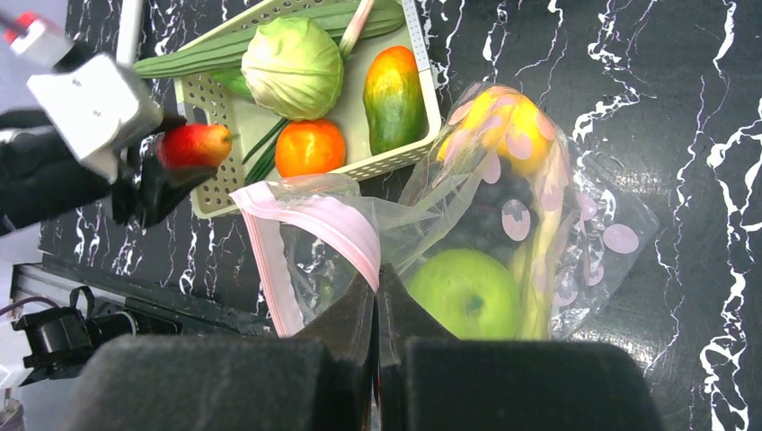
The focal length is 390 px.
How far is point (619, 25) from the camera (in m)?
0.357
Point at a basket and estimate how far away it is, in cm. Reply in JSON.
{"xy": [210, 105], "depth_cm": 48.8}
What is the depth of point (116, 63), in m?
0.223
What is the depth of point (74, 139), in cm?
21.9
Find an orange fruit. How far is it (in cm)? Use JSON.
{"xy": [310, 147], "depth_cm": 41.5}
